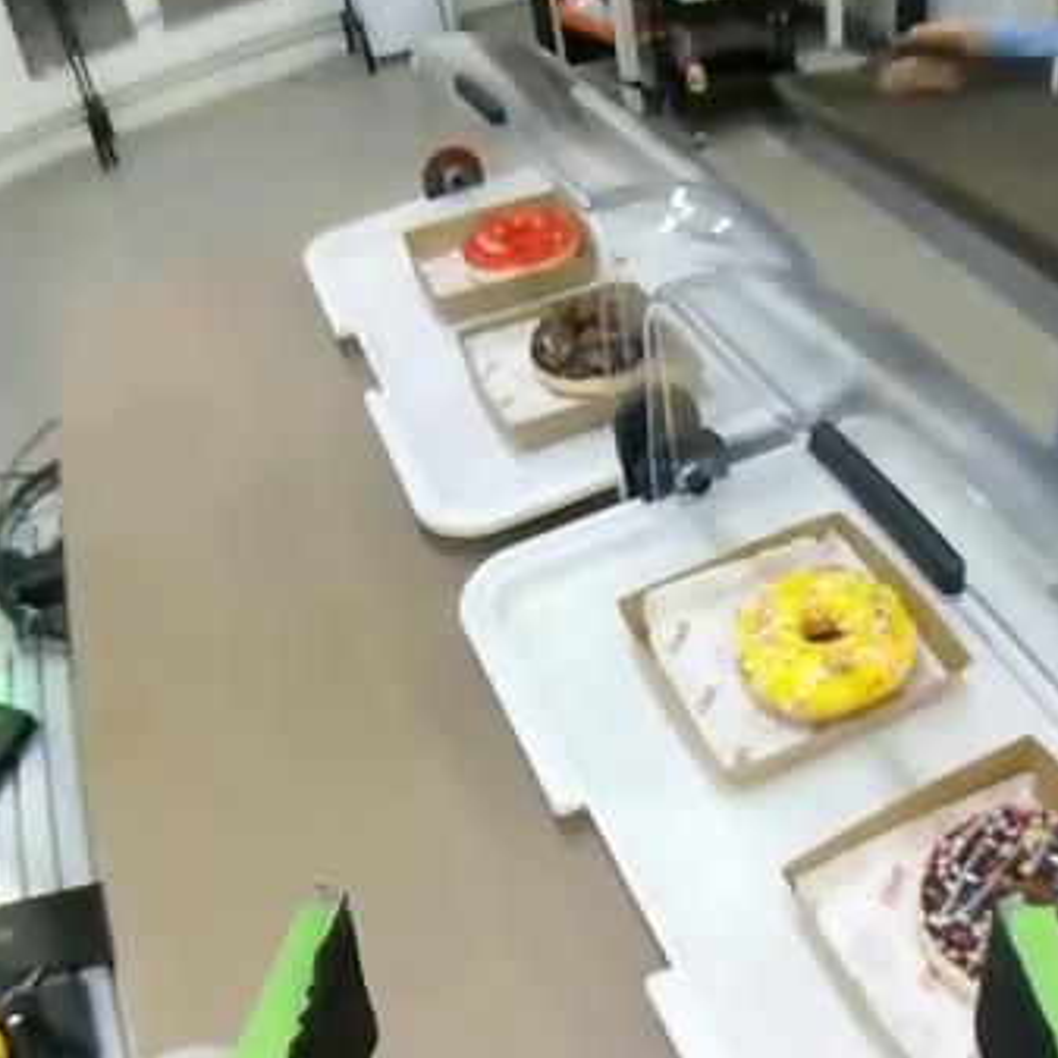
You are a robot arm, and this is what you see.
Question: Does a 20 cm opening suffice to grasp the yellow donut at x=827, y=638 across its width? Write 1 for yes and 0 for no.
Answer: 1

Question: Which of the yellow donut at x=827, y=638 and the chocolate donut at x=1031, y=852 is at the greater distance from the camera?
Answer: the yellow donut

